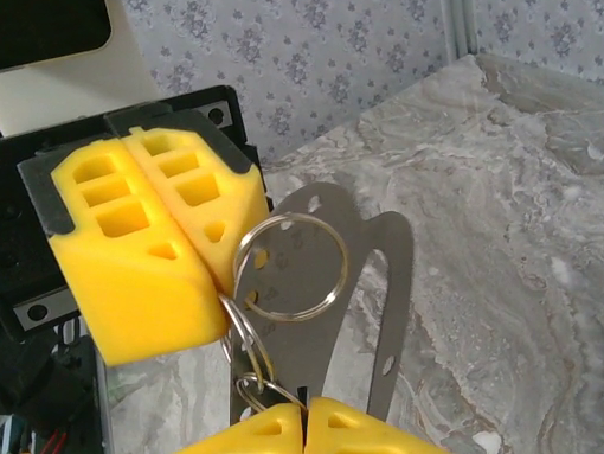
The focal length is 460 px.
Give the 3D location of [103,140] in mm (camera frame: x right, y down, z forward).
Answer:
(-54, -23, 126)

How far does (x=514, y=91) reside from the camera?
26.32 inches

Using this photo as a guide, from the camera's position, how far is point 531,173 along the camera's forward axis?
53.1cm

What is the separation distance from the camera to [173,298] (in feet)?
0.298

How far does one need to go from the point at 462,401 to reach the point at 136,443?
30.6 cm

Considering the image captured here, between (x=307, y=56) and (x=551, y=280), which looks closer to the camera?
(x=551, y=280)

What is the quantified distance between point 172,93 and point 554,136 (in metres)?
0.520

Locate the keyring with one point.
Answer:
(290,268)

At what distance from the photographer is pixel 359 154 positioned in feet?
2.236

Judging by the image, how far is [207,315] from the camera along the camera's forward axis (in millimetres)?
91

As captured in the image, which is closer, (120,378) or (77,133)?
(77,133)

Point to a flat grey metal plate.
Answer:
(334, 323)

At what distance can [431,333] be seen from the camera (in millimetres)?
419

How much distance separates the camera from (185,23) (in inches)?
25.76

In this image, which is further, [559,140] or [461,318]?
[559,140]

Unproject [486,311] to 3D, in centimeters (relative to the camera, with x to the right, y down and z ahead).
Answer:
(16.7, 7.7, 41.7)

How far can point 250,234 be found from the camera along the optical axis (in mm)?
101

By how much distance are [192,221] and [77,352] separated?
0.539m

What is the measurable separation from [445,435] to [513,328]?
11.2 cm
